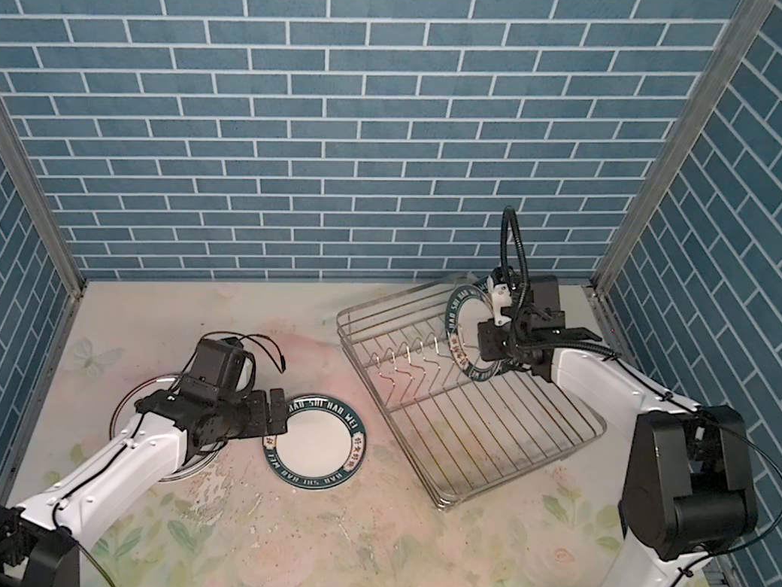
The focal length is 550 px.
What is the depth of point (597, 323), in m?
1.187
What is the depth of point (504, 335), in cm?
84.1
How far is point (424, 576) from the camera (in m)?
0.844
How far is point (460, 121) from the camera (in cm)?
97.4
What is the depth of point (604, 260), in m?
1.222
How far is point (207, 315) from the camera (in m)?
1.183
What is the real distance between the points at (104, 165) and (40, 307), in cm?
32.4
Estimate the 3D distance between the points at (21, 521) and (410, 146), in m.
0.852
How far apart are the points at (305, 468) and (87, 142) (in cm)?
70.2
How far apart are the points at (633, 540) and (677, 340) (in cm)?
63.0
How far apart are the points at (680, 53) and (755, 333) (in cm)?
46.2
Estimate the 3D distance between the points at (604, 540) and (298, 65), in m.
0.908
